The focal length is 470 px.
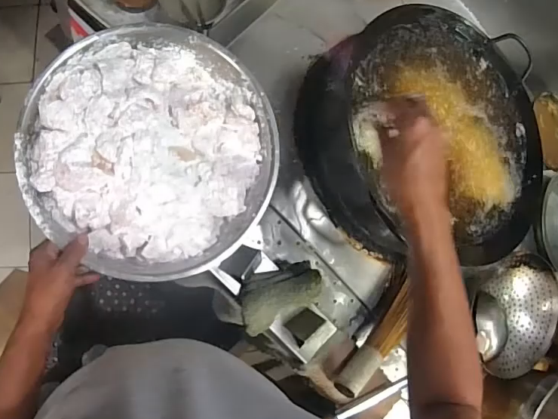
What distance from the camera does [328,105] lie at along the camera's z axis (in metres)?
0.77

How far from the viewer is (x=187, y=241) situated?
0.60 meters

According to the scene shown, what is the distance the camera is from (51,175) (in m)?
0.53

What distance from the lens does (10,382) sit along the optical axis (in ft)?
1.34

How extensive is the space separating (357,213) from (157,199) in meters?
0.35

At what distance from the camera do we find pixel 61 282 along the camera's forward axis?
488mm

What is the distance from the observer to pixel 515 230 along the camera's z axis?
785mm

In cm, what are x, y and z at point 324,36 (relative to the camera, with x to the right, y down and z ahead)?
(9.6, -32.7, 84.3)

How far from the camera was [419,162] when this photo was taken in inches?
18.16

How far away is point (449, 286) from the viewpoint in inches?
17.81

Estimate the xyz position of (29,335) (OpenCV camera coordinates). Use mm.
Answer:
(-277, 144, 455)

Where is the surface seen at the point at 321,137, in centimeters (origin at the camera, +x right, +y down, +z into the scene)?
(7.4, -12.1, 78.1)

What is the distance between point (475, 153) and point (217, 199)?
46.6cm

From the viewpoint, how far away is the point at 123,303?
4.381 feet
